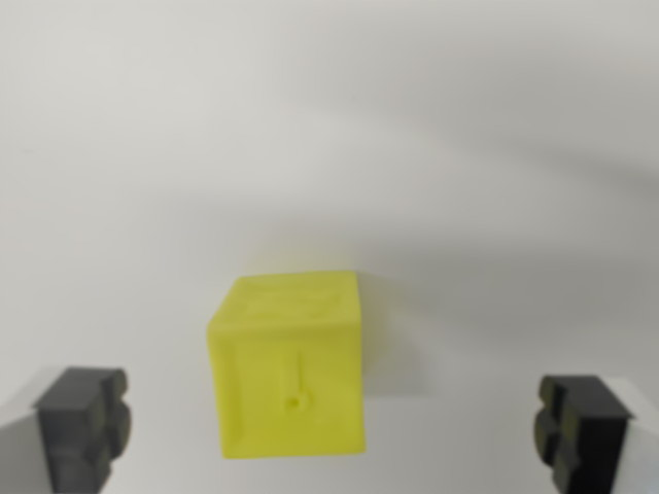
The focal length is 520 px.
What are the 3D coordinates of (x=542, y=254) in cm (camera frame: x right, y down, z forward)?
(9.0, 0.3, 23.0)

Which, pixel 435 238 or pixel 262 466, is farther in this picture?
pixel 262 466

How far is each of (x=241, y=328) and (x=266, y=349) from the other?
11mm

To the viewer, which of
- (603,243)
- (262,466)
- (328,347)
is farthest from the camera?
(262,466)

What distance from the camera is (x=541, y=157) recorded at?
21.8 cm

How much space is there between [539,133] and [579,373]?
4.49 inches

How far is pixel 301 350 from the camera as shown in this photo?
0.185 meters

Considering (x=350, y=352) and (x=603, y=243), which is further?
(x=603, y=243)

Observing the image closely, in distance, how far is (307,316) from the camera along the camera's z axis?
0.188 m

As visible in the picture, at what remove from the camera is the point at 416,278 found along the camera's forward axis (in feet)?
0.762

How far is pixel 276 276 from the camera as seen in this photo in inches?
9.00

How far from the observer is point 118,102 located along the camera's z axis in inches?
8.30

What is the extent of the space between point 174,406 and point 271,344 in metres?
0.093

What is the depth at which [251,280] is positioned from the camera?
22.6cm

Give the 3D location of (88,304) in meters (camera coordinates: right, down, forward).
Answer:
(-0.111, 0.025, 0.234)

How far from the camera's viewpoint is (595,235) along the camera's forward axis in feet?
0.747

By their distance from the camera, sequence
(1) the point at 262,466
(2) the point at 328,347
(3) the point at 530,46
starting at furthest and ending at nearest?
(1) the point at 262,466 > (3) the point at 530,46 > (2) the point at 328,347

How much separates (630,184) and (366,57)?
0.405 feet

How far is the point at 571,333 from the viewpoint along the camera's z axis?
0.788ft

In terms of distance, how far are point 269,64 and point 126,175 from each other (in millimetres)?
75

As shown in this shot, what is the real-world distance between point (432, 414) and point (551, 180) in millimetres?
121

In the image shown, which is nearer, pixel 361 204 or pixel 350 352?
pixel 350 352

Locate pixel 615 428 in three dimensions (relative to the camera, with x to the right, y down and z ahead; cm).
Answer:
(4.8, 3.1, 9.1)
